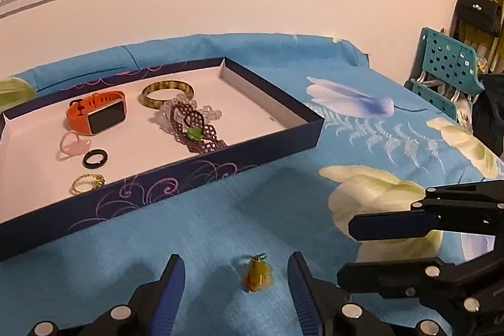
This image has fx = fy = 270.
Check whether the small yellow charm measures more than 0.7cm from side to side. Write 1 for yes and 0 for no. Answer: 1
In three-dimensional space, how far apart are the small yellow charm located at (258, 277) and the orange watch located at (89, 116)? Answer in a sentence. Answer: Measured in 3D, the distance from the small yellow charm located at (258, 277) to the orange watch located at (89, 116) is 20.4cm.
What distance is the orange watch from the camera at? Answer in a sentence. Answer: The orange watch sits 22.1cm from the camera.
